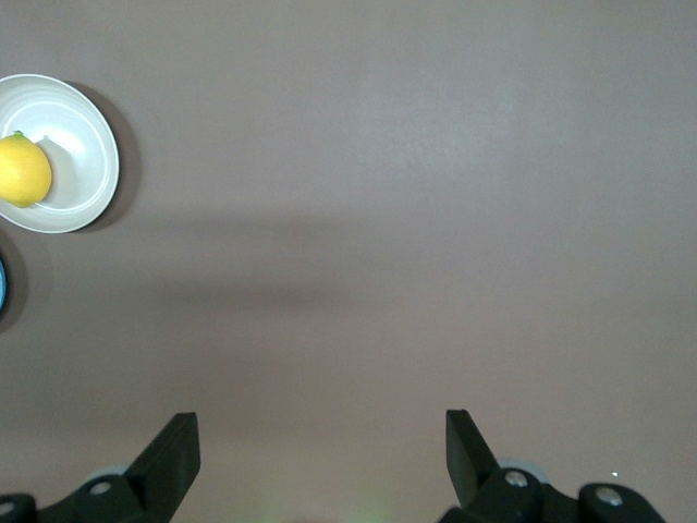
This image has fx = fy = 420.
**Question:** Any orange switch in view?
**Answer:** no

**Question:** Find out if point (88, 283) is farther than 9.8 inches from the camera
**Answer:** yes

